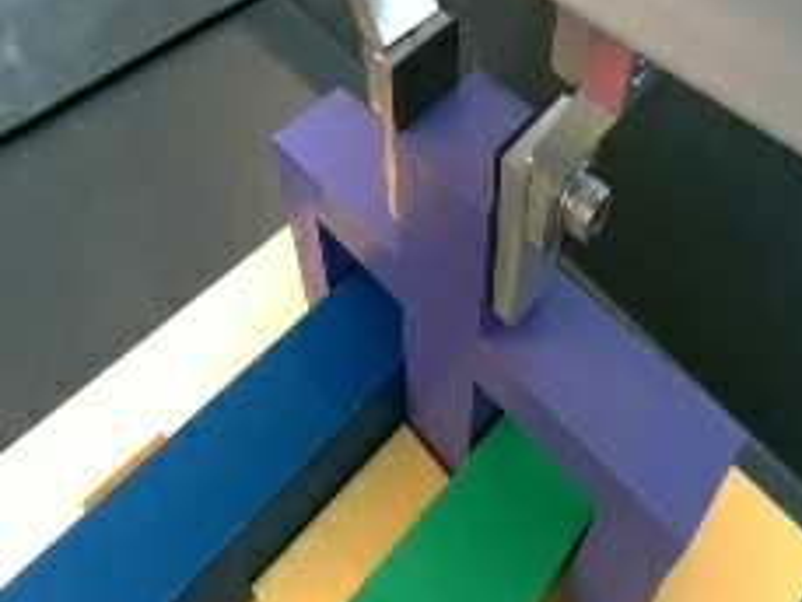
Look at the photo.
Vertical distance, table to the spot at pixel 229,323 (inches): 2.1
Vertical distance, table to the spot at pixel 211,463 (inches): 3.2
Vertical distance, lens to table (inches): 9.4
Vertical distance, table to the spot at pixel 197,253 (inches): 0.0
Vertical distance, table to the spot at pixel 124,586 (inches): 3.2
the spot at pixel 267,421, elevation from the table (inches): 3.2
